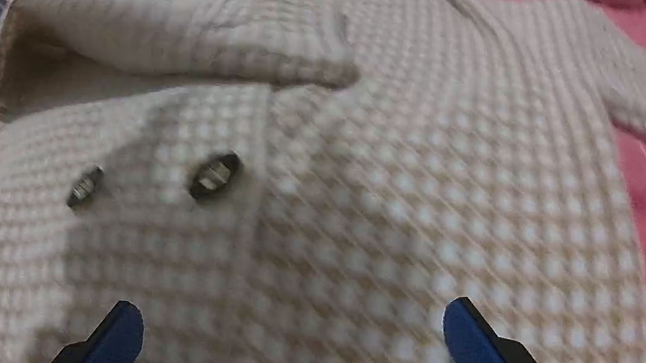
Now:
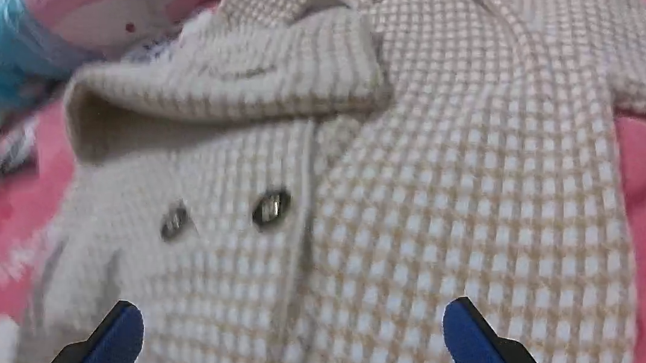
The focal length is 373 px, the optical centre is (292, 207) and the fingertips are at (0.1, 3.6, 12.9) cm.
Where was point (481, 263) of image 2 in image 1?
[480, 257]
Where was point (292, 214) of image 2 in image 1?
[244, 185]
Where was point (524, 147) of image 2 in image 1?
[517, 140]
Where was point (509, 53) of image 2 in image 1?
[490, 52]
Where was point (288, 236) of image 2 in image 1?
[236, 210]
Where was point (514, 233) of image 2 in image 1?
[514, 227]
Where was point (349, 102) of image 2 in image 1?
[318, 69]
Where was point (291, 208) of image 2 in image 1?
[243, 178]
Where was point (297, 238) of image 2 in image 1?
[249, 213]
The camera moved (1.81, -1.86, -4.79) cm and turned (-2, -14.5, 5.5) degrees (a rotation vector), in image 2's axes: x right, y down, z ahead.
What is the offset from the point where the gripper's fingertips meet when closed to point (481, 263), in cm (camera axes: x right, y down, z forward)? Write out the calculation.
Match in image 1: (480, 257)
Lens distortion: large, but it mostly cancels out here
With the camera's turn undone = (480, 257) rotated by (2, 14.5, -5.5) degrees = (622, 225)
Shift in x = 622 − 481 = 141 px
Pixels from centre = 622 − 292 = 330 px
Depth = (focal length × move right − pixels from centre × move ahead) / shift = (373 × 1.81 − 330 × (-4.79)) / 141 = (675.13 − (-1580.7)) / 141 = 2255.83 / 141 = 16.0 cm
Right of the camera ≈ 9.0 cm
Down from the camera ≈ 2.6 cm
From the fingertips = (right, down, depth) − fingertips = (9.0, 2.6, 16.0) − (0.1, 3.6, 12.9) = (8.9, -1.0, 3.1) cm
Between the fingers? no
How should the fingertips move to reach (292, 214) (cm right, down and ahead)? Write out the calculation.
Match in image 1: (244, 185)
Lens distortion: small
With the camera's turn undone = (244, 185) rotated by (2, 14.5, -5.5) degrees = (336, 172)
Shift in x = 336 − 292 = 44 px
Pixels from centre = 336 − 292 = 44 px
Depth = (focal length × move right − pixels from centre × move ahead) / shift = (373 × 1.81 − 44 × (-4.79)) / 44 = (675.13 − (-210.76)) / 44 = 885.89 / 44 = 20.1 cm
Right of the camera = (x − centre x) × depth / focal length = (292 − 292) × 20.1 / 373 = 0.0 cm
Down from the camera = (y − centre y) × depth / focal length = (214 − 207) × 20.1 / 373 = 0.4 cm
From the fingertips = (right, down, depth) − fingertips = (0.0, 0.4, 20.1) − (0.1, 3.6, 12.9) = (-0.1, -3.2, 7.2) cm
Between the fingers? no
